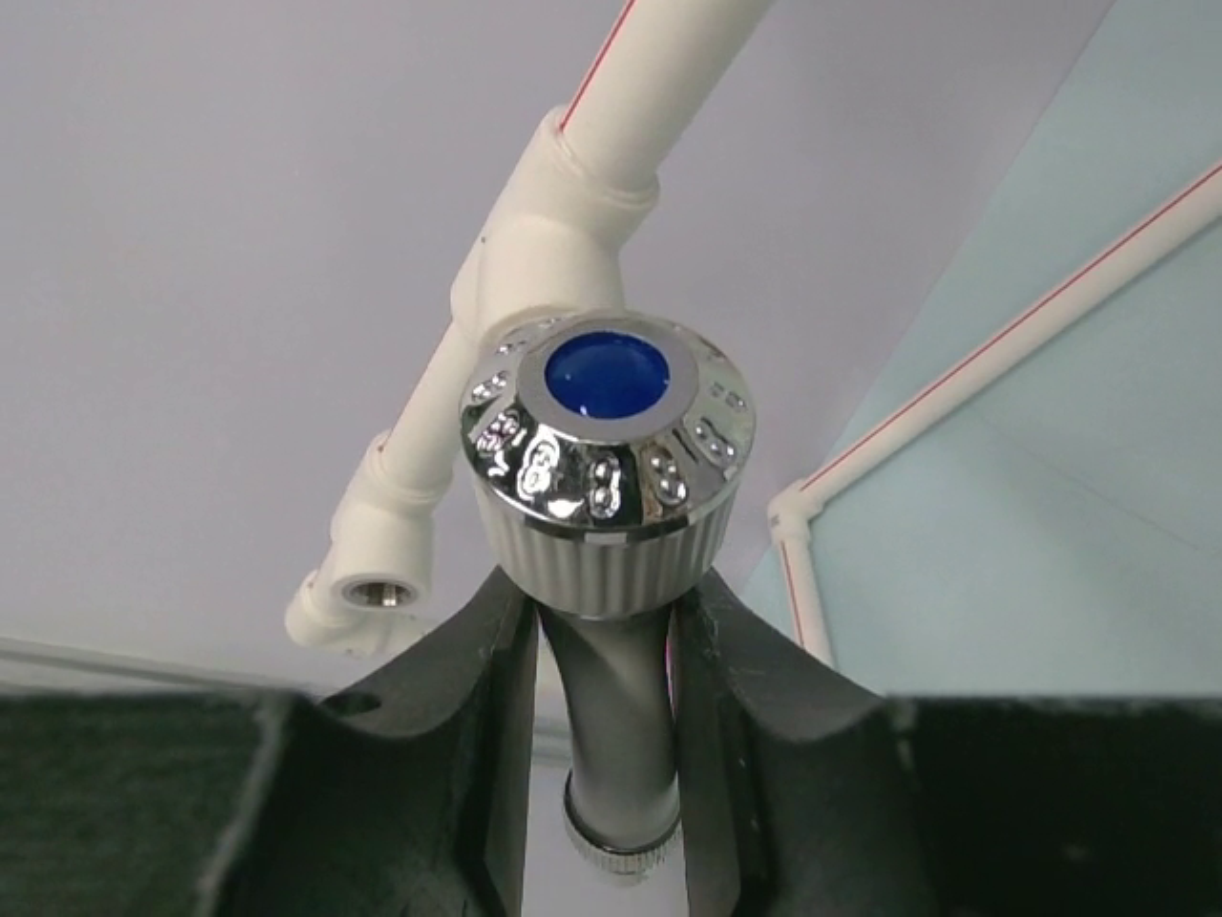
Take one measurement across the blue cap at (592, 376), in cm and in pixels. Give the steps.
True size ≈ 1.7 cm
Edges: (545, 376), (669, 376)
Size in the image = 669 − 545 = 124 px
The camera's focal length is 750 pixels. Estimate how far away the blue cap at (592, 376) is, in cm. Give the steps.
Distance from the camera = focal length × true size / size in the image = 750 × 1.7 / 124 = 10.3 cm
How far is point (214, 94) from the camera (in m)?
0.413
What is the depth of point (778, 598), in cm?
64.3
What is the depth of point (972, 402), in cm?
51.9
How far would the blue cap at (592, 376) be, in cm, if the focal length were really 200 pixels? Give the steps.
Distance from the camera = focal length × true size / size in the image = 200 × 1.7 / 124 = 2.7 cm
